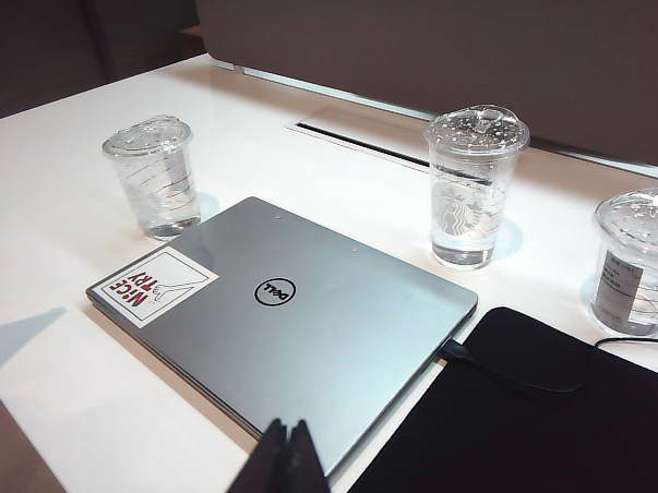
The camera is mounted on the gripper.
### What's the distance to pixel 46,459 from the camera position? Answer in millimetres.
~376 mm

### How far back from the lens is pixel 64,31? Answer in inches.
~74.3 in

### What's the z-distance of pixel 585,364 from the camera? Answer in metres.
~0.411 m

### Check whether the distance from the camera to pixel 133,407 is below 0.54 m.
yes

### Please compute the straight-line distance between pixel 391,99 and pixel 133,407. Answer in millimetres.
~664 mm

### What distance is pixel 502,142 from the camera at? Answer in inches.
~17.5 in

